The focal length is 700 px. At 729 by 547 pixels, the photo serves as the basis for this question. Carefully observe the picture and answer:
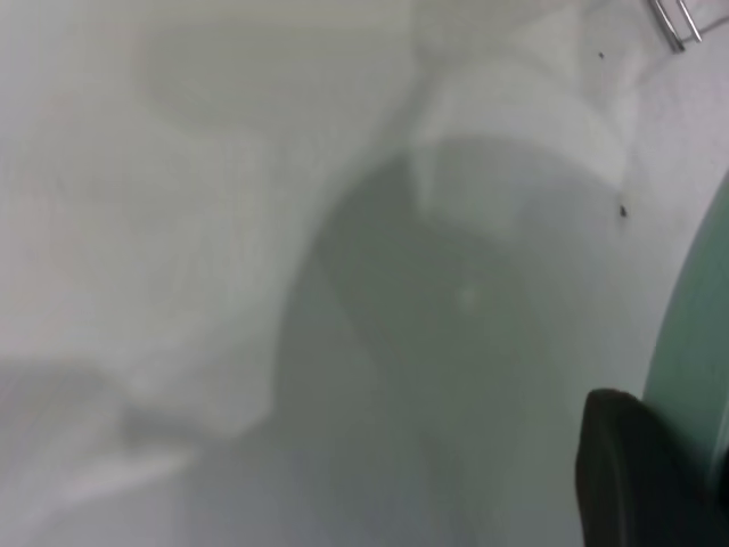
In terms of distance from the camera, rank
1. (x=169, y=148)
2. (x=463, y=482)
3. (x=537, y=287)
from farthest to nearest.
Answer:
(x=537, y=287) → (x=463, y=482) → (x=169, y=148)

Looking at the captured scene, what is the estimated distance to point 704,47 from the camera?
0.336 metres

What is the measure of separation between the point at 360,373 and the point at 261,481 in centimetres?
4.1

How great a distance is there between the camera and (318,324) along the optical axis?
193mm

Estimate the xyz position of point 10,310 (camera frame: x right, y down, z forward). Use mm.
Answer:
(-78, 6, 152)

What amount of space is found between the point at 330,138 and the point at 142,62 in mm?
55

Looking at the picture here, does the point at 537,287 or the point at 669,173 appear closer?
the point at 537,287

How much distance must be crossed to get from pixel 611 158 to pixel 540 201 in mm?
48

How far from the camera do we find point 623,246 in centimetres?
27.5

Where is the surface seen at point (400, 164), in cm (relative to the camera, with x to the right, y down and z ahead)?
(0.9, -3.7, 21.9)

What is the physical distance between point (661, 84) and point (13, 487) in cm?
28.9

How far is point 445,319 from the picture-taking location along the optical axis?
0.718 feet

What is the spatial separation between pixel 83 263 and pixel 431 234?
0.342 ft

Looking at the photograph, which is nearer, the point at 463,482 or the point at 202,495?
the point at 202,495

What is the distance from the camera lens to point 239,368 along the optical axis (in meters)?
0.178

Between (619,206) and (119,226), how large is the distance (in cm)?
19.3

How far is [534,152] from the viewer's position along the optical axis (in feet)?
0.837

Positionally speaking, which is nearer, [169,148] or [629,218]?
[169,148]

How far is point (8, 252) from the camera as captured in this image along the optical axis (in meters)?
0.154

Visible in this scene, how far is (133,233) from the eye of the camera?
0.169 meters

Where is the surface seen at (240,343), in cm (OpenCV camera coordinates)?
(-3.4, 1.6, 18.0)

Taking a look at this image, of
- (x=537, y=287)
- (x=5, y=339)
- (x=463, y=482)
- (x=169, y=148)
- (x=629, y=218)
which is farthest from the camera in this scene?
(x=629, y=218)

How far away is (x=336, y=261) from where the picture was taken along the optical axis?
0.200 meters
